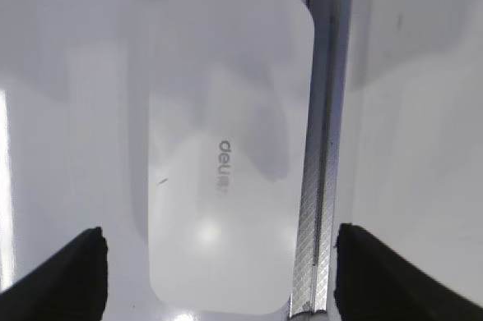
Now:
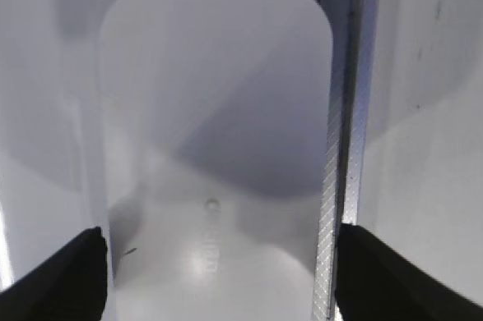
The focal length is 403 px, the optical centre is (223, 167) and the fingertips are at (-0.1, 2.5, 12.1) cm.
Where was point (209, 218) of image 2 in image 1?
[222, 155]
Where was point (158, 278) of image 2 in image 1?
[182, 207]
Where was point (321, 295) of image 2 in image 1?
[308, 244]
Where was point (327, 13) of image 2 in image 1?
[312, 16]
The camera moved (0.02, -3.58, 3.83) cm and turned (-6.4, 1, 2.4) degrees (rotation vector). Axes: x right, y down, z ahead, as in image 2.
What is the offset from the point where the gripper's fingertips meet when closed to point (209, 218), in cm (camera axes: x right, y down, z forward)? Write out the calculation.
Match in image 1: (222, 155)
Lens distortion: small
Without the rotation = (222, 155) rotated by (6.4, -1, -2.4) degrees = (213, 110)
Parallax in y = 110 - 218 = -108 px
Pixels from centre = 110 - 167 = -57 px
Depth = (focal length × move down - pixels from centre × move ahead) / parallax = (403 × (-3.58) - (-57) × 3.83) / (-108) = (-1442.74 - (-218.31)) / (-108) = -1224.43 / (-108) = 11.3 cm
Right of the camera = (x - centre x) × depth / focal length = (209 - 223) × 11.3 / 403 = -0.4 cm
Down from the camera = (y - centre y) × depth / focal length = (218 - 167) × 11.3 / 403 = 1.4 cm
From the fingertips = (right, down, depth) - fingertips = (-0.4, 1.4, 11.3) - (-0.1, 2.5, 12.1) = (-0.3, -1.1, -0.8) cm
Is that point where the fingertips would close? maybe
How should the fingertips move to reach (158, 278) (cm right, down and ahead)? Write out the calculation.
Match in image 1: (182, 207)
Lens distortion: small
Without the rotation = (182, 207) rotated by (6.4, -1, -2.4) degrees = (176, 164)
Parallax in y = 164 - 278 = -114 px
Pixels from centre = 164 - 167 = -3 px
Depth = (focal length × move down - pixels from centre × move ahead) / parallax = (403 × (-3.58) - (-3) × 3.83) / (-114) = (-1442.74 - (-11.49)) / (-114) = -1431.25 / (-114) = 12.6 cm
Right of the camera = (x - centre x) × depth / focal length = (158 - 223) × 12.6 / 403 = -2.0 cm
Down from the camera = (y - centre y) × depth / focal length = (278 - 167) × 12.6 / 403 = 3.5 cm
From the fingertips = (right, down, depth) - fingertips = (-2.0, 3.5, 12.6) - (-0.1, 2.5, 12.1) = (-1.9, 1.0, 0.5) cm
Is that point where the fingertips would close? maybe
